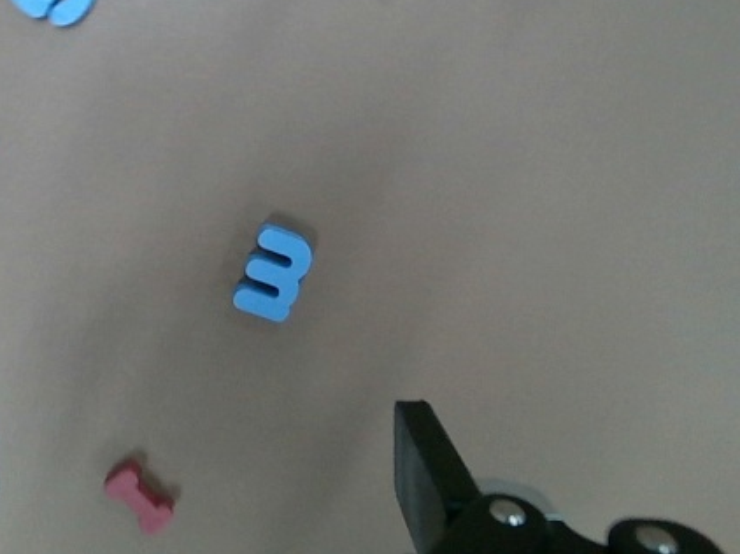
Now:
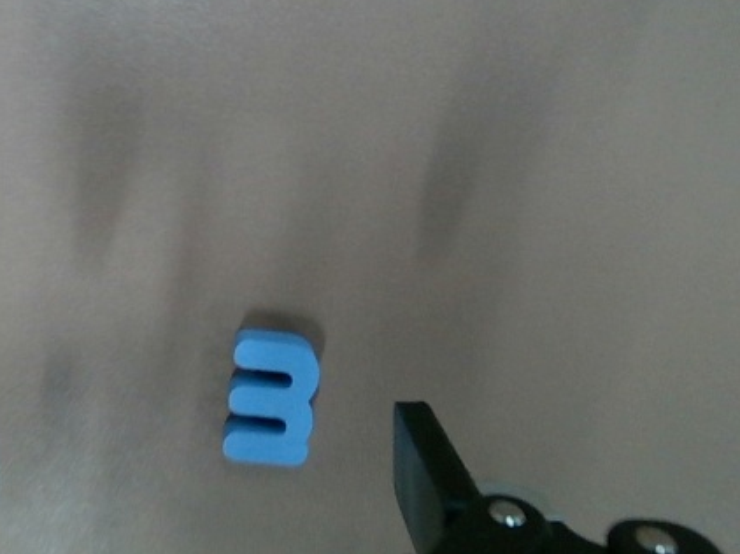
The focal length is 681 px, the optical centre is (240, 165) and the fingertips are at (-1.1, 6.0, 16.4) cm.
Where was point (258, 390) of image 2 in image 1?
[267, 264]
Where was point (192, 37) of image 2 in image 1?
[286, 20]
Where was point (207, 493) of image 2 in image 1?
[214, 330]
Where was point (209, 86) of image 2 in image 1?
[288, 56]
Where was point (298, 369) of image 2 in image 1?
[297, 257]
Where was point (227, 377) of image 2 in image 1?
[248, 252]
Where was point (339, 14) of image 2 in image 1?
[386, 32]
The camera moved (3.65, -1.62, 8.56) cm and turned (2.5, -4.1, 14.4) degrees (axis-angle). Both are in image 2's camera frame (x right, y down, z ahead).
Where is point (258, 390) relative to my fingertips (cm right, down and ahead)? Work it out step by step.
In image 1: (267, 264)
Lens distortion: small
With the camera's turn undone = (267, 264) rotated by (-2.5, 4.1, -14.4) degrees = (344, 279)
Disparity in y = 279 − 390 = -111 px
Pixels from centre = 279 − 165 = 114 px
Depth = (focal length × move down − pixels from centre × move ahead) ÷ disparity = (681 × (-1.62) − 114 × 8.56) ÷ (-111) = (-1103.22 − 975.84) ÷ (-111) = -2079.06 ÷ (-111) = 18.7 cm
Right of the camera = (x − centre x) × depth ÷ focal length = (258 − 240) × 18.7 ÷ 681 = 0.5 cm
Down from the camera = (y − centre y) × depth ÷ focal length = (390 − 165) × 18.7 ÷ 681 = 6.2 cm
Offset = (right, down, depth) − fingertips = (0.5, 6.2, 18.7) − (-1.1, 6.0, 16.4) = (1.6, 0.2, 2.3) cm
Would the fingertips close on that exact spot? no
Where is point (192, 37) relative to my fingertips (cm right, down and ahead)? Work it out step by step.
In image 1: (286, 20)
Lens distortion: small
With the camera's turn undone = (286, 20) rotated by (-2.5, 4.1, -14.4) degrees = (300, 37)
Disparity in x = 300 − 192 = 108 px
Pixels from centre = 300 − 240 = 60 px
Depth = (focal length × move right − pixels from centre × move ahead) ÷ disparity = (681 × 3.65 − 60 × 8.56) ÷ 108 = (2485.65 − 513.6) ÷ 108 = 1972.05 ÷ 108 = 18.3 cm
Right of the camera = (x − centre x) × depth ÷ focal length = (192 − 240) × 18.3 ÷ 681 = -1.3 cm
Down from the camera = (y − centre y) × depth ÷ focal length = (37 − 165) × 18.3 ÷ 681 = -3.4 cm
Offset = (right, down, depth) − fingertips = (-1.3, -3.4, 18.3) − (-1.1, 6.0, 16.4) = (-0.2, -9.4, 1.9) cm
Would the fingertips close on that exact spot? no
